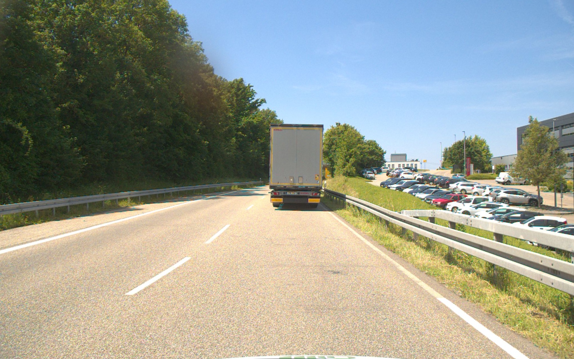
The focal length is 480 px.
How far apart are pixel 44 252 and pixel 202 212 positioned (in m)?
11.2

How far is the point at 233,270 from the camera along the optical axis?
26.2ft

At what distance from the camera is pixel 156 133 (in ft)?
147

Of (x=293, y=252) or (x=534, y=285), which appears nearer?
(x=534, y=285)

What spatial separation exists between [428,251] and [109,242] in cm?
726

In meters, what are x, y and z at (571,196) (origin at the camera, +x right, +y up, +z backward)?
(35.33, -2.37, -60.97)

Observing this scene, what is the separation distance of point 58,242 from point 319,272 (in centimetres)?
689

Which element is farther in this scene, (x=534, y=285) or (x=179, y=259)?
(x=179, y=259)

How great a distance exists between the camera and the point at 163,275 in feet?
24.5

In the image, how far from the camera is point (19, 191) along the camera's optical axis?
2315 centimetres

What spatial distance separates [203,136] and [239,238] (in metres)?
50.6

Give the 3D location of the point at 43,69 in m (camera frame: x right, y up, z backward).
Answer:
(-13.12, 5.38, -25.55)

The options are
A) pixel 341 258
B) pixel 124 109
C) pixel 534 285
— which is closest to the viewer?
pixel 534 285

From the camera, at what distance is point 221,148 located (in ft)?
223

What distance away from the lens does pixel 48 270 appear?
7.84 m

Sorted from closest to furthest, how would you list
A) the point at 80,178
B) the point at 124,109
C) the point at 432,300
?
1. the point at 432,300
2. the point at 80,178
3. the point at 124,109

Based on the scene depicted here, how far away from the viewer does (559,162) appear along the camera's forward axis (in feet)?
154

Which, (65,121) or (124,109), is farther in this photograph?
(124,109)

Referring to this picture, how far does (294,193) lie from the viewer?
22.7 meters

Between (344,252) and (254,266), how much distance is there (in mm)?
2502

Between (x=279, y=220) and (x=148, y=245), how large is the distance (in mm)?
7212

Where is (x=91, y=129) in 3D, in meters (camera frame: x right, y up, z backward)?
(-12.88, 2.87, -31.00)

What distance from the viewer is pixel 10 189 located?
71.1ft
